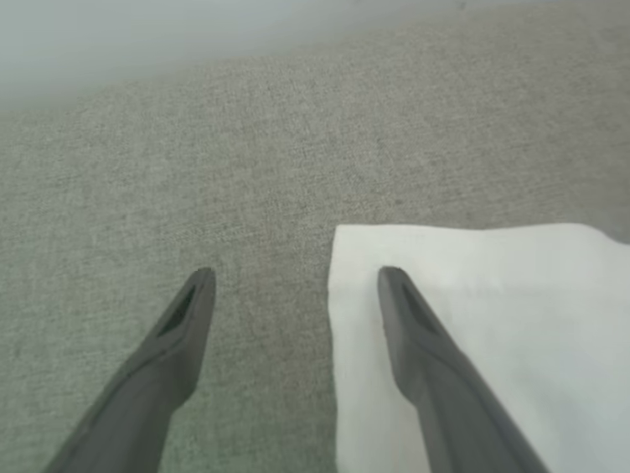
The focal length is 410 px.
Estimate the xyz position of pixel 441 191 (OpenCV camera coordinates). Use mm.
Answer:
(40, -14, 132)

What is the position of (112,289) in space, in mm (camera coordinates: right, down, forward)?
(-60, 16, 116)

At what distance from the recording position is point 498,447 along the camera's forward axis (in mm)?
61

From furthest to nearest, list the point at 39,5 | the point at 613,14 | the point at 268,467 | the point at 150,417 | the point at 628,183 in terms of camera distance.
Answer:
the point at 39,5
the point at 613,14
the point at 628,183
the point at 268,467
the point at 150,417

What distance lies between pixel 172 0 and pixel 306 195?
0.231m

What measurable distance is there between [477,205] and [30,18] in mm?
303

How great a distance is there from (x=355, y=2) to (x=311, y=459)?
328 mm

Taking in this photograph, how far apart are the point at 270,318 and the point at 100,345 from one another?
0.157 ft

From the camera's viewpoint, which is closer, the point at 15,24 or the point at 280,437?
the point at 280,437

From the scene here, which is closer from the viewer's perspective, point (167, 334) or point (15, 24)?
point (167, 334)

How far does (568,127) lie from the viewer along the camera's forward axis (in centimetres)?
14.4

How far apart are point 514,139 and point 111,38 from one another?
27.9cm

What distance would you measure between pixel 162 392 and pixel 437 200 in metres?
0.097

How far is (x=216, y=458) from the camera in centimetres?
9.1

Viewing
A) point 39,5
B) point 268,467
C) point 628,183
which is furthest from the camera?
point 39,5

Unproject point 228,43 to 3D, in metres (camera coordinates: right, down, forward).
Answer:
(-0.067, -0.149, 0.318)

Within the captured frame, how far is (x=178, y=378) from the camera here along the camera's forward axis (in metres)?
0.077

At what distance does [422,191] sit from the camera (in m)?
0.132

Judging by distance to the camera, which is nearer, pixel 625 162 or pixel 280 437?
pixel 280 437

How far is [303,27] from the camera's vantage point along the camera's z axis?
0.326 m

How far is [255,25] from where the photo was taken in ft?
1.029

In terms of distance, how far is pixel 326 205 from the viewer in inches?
5.15

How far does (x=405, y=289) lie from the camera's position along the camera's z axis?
0.319 ft
